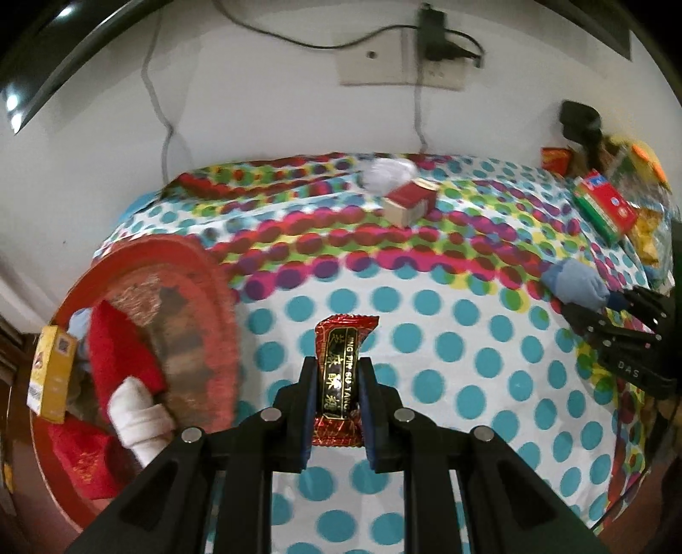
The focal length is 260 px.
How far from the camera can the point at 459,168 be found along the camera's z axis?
31.0cm

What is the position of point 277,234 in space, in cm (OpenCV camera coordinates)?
(-6.1, -6.3, 26.3)

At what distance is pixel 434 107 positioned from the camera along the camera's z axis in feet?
0.91

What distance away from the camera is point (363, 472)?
13.4 cm

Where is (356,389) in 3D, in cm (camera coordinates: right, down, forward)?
(0.9, 4.0, 10.4)

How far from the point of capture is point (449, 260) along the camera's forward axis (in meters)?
0.22

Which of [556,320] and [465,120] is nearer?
[556,320]

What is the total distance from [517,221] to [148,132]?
0.53 m

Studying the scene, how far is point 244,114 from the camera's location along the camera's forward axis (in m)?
0.28

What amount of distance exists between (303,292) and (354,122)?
256 mm

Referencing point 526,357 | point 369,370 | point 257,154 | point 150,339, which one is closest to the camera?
point 369,370

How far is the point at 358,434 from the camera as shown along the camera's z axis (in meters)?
0.10

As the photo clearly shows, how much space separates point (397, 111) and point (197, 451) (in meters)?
0.40

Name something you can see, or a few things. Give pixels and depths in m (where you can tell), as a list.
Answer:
- red cloth (115, 345): 0.153 m
- round red tray (213, 307)
- yellow box (48, 375)
- white rolled sock (137, 422): 0.124 m
- dotted tablecloth (448, 349): 0.176 m

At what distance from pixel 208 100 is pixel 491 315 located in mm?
419

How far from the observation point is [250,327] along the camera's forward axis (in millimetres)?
203

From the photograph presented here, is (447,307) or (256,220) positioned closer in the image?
(447,307)

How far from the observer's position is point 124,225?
28.5cm
